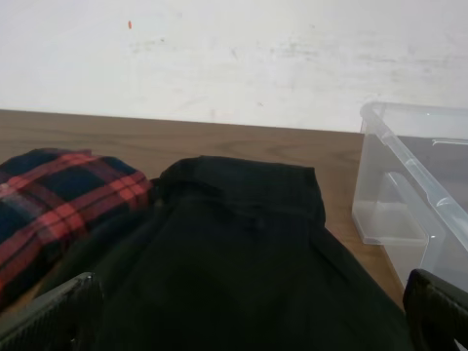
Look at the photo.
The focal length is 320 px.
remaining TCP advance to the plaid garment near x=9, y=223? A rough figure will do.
Around 0.15 meters to go.

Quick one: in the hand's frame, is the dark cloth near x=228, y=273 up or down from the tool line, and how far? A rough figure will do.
In gripper coordinates, the vertical correction needed to align with the dark cloth near x=228, y=273 is 0.12 meters down.

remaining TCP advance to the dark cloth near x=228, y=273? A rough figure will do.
Around 0.13 meters to go.

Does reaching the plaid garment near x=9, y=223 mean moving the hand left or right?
Going by the photo, left.

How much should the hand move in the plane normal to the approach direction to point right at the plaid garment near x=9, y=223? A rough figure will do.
It's 0.20 meters left and 0.08 meters down in the gripper's frame.

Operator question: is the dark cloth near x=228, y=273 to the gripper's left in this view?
Yes

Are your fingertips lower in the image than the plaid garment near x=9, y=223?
Yes.

